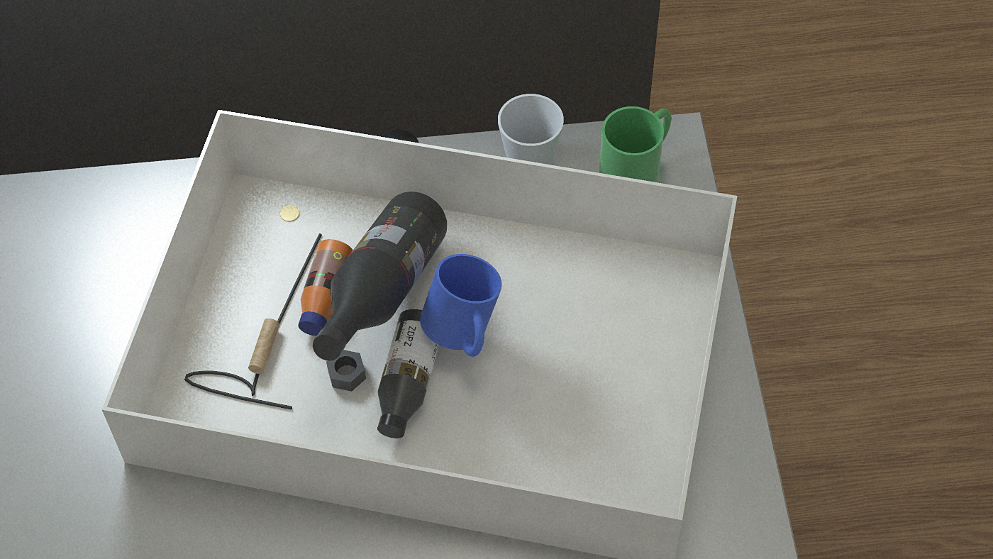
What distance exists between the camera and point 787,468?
2536 mm

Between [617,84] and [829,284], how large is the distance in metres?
0.50

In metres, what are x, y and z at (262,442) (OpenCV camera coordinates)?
(-0.238, 0.165, 1.710)

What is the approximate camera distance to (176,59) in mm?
2372

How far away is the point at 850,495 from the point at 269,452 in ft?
3.62

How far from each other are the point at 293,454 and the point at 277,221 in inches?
14.76

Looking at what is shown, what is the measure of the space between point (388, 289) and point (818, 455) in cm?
101.3

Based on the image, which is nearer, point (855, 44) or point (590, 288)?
point (590, 288)

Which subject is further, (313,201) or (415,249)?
(313,201)

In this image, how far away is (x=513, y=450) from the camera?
71.95 inches

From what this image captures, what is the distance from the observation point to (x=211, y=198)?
196.0 cm

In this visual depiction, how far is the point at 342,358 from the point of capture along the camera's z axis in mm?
1873

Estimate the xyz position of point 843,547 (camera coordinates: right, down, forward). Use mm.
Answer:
(508, 392, 2466)

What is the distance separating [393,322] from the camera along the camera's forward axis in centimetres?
191.8

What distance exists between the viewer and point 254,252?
1.97 meters

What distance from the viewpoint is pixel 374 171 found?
6.454 ft

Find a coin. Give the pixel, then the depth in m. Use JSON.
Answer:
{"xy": [289, 213], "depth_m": 1.999}

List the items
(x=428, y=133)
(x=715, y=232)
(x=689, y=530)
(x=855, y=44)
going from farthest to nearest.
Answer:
(x=855, y=44)
(x=428, y=133)
(x=715, y=232)
(x=689, y=530)
